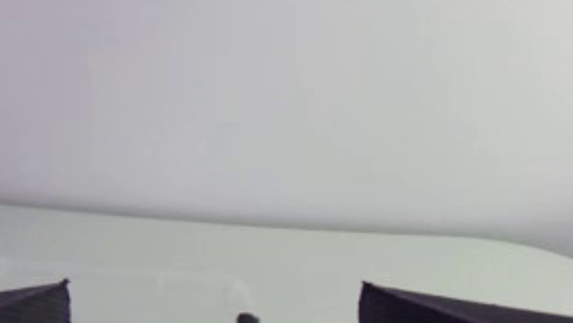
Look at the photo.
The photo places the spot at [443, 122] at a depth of 58.6cm.
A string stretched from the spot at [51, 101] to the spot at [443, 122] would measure 51.9cm.
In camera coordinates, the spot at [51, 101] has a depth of 58.9cm.
